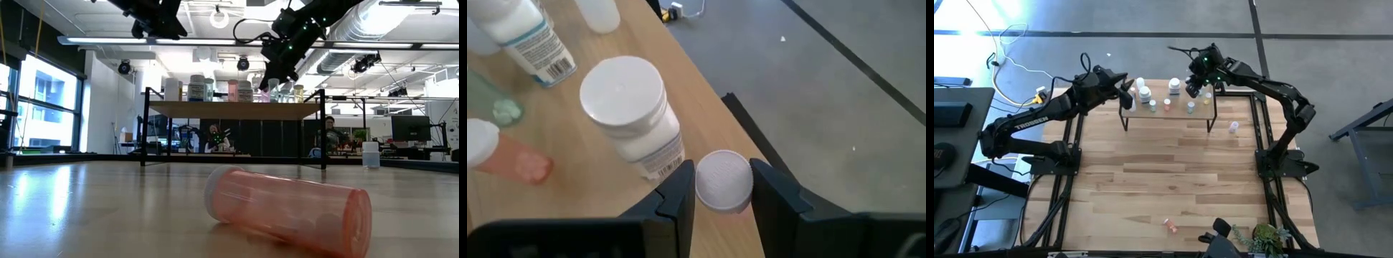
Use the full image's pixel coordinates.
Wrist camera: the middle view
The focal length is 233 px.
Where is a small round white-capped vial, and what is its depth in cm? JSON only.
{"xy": [723, 178], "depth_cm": 9.5}
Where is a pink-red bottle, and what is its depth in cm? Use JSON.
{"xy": [510, 160], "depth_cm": 14.1}
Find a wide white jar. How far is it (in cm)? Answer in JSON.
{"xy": [633, 114], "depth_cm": 10.3}
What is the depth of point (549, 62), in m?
0.187
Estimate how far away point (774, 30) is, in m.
1.573
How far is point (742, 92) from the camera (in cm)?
135.3
